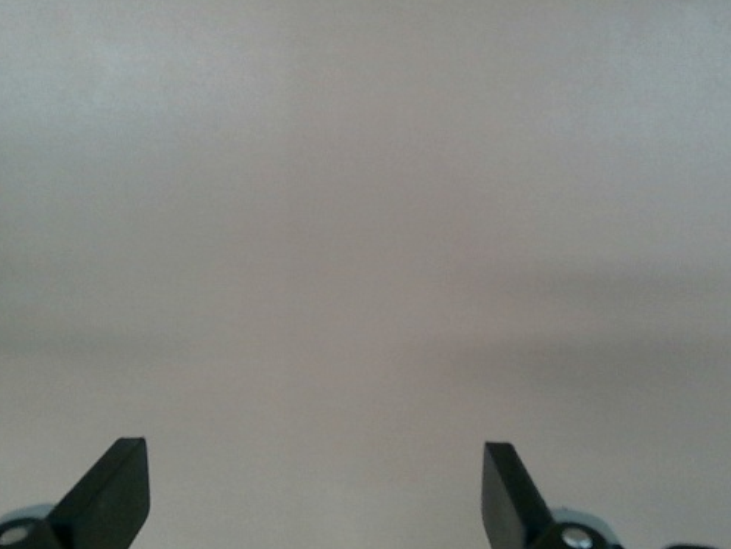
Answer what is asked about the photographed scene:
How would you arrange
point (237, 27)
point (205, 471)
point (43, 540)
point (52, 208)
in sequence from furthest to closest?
point (205, 471), point (52, 208), point (237, 27), point (43, 540)

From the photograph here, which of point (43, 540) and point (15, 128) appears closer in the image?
point (43, 540)

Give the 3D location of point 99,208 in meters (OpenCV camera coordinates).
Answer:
(-0.256, -0.064, 0.541)

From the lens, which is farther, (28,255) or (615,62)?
(28,255)

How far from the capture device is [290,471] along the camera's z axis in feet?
1.938

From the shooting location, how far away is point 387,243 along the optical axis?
21.46 inches

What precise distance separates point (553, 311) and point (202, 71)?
0.403 m

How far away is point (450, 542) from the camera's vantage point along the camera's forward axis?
60.4cm

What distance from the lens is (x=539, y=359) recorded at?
566 mm

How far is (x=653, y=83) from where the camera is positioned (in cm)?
51.2

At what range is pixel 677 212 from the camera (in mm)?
536

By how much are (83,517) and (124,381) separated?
0.499 metres

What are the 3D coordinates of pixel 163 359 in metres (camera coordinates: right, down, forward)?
(-0.201, 0.085, 0.570)

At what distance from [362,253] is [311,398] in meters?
0.155

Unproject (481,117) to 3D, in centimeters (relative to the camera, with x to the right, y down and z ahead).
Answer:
(10.7, -14.6, 52.1)

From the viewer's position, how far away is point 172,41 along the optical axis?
51.0 cm

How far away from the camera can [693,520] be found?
0.596 meters

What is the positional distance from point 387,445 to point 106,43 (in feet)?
1.545

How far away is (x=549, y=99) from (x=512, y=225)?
121mm

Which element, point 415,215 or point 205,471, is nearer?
point 415,215

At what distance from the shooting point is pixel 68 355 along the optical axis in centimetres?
57.1

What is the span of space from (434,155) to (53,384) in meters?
0.444

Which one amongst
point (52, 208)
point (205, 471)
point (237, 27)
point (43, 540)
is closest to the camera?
point (43, 540)
